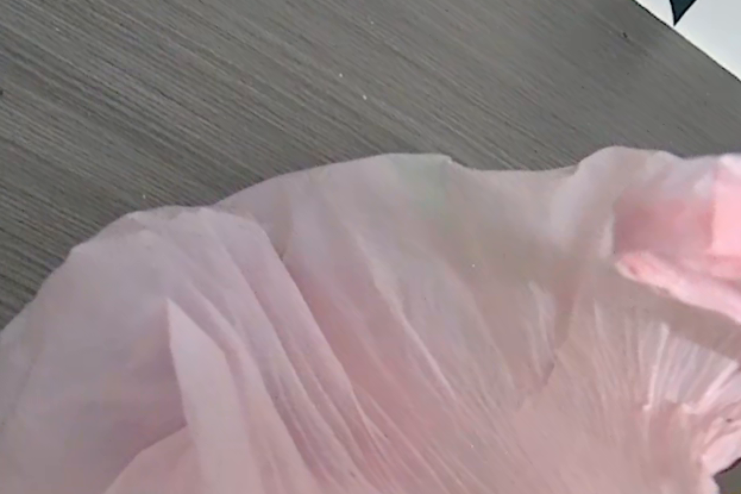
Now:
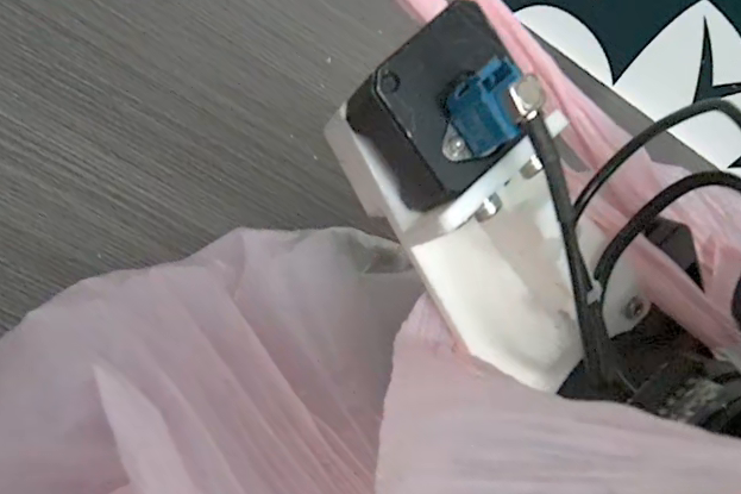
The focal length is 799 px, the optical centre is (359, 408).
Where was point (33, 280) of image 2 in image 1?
[77, 221]
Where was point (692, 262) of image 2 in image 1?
moved
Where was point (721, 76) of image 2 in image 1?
out of view
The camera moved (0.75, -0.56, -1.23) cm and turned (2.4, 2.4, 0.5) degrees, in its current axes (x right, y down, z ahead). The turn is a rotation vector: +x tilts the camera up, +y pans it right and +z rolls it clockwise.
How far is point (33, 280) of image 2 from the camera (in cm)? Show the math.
In image 1: (77, 221)
Lens distortion: small, but non-square pixels can throw off triangulation
Depth ≈ 30.4 cm
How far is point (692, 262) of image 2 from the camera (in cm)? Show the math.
In image 1: it moved, so can't triangulate
Depth ≈ 19.0 cm
